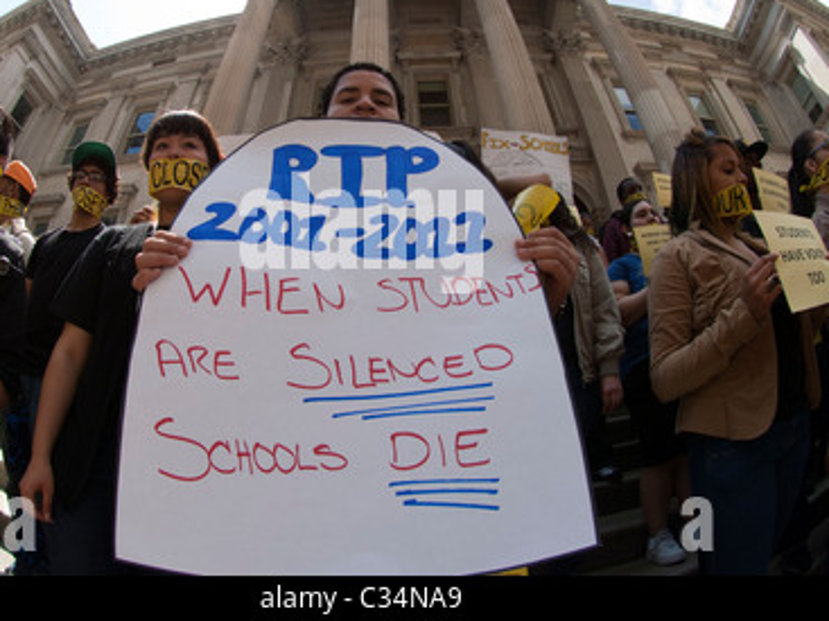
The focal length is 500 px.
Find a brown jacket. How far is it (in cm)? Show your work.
Position in the image: (714, 339)
Opposite edges: (678, 235), (748, 436)
Size in pixels = √((748 − 678)² + (436 − 235)²) = 213 px
True size ≈ 55.3 cm
Distance from the camera = focal length × true size / size in pixels = 500 × 55.3 / 213 = 129.8 cm
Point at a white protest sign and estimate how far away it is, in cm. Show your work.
Position in the image: (348, 373)
Opposite edges: (290, 125), (394, 572)
Size in pixels = √((394 − 290)² + (572 − 125)²) = 459 px
True size ≈ 78.4 cm
Distance from the camera = focal length × true size / size in pixels = 500 × 78.4 / 459 = 85.4 cm
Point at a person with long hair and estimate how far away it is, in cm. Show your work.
Position in the image: (730, 357)
Opposite edges: (699, 132), (757, 574)
Size in pixels = √((757 − 699)² + (574 − 132)²) = 446 px
True size ≈ 115.1 cm
Distance from the camera = focal length × true size / size in pixels = 500 × 115.1 / 446 = 129.0 cm
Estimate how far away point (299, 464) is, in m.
0.799
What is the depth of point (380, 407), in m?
0.833
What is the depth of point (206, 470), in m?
0.801
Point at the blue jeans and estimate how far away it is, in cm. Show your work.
Position in the image: (748, 493)
Opposite edges: (723, 574), (775, 421)
Size in pixels = √((775 − 723)² + (574 − 421)²) = 162 px
True size ≈ 39.9 cm
Distance from the camera = focal length × true size / size in pixels = 500 × 39.9 / 162 = 123.1 cm
